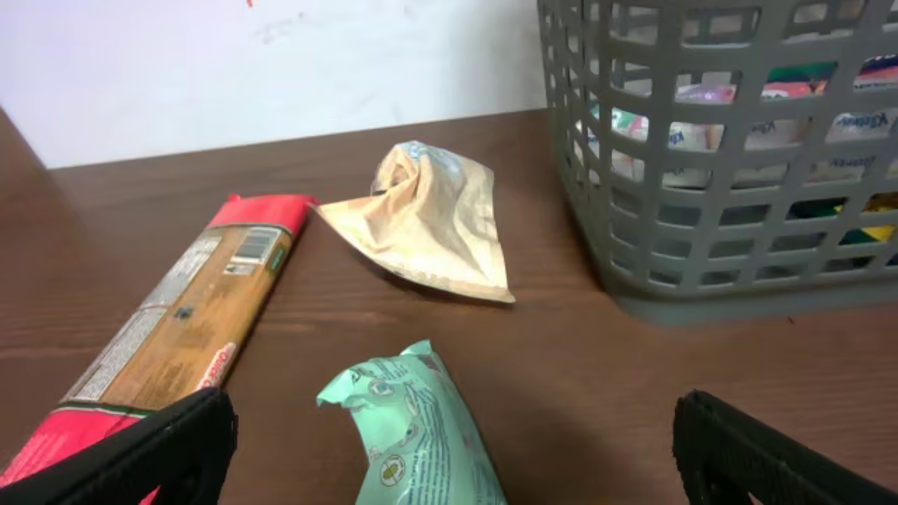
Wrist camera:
> How far is the mint green packet beyond where the jaws currently end, along the gripper axis in metres? Use a full sentence.
The axial distance from the jaws to the mint green packet is 0.106 m.
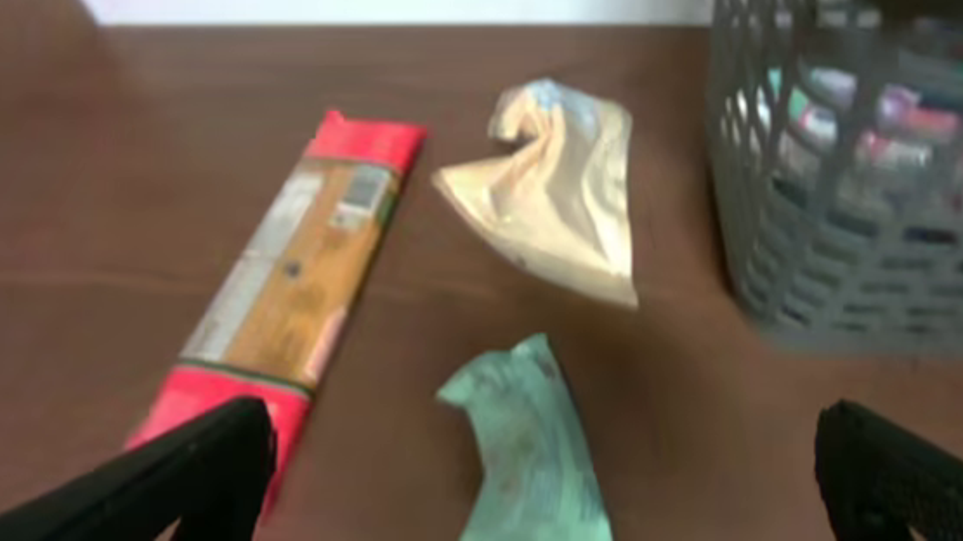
> How far is the basket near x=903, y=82 beyond where the jaws currently end, along the gripper axis in metres? Use a full sentence.
The axial distance from the jaws to the basket is 0.117 m.
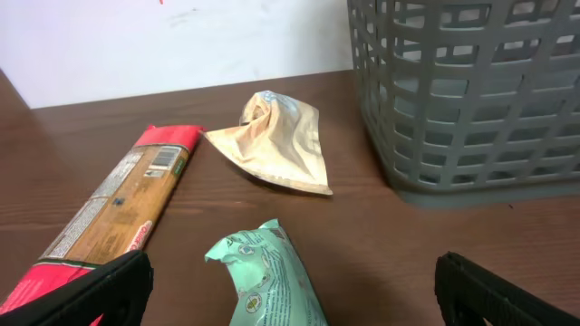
> How far is the basket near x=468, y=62 beyond where the jaws currently end, along the gripper axis in metres? Use a full sentence.
The axial distance from the jaws to the basket is 0.135 m.
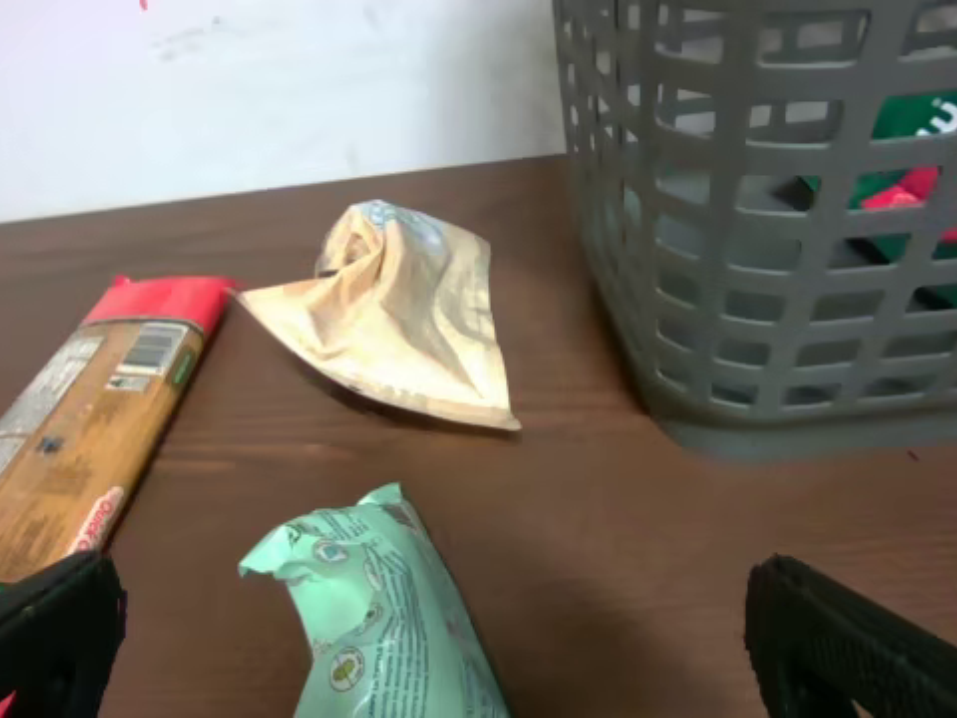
> How far is the mint green packet beyond where the jaws currently end, along the gripper axis in metres? Use a full sentence.
The axial distance from the jaws to the mint green packet is 0.067 m.
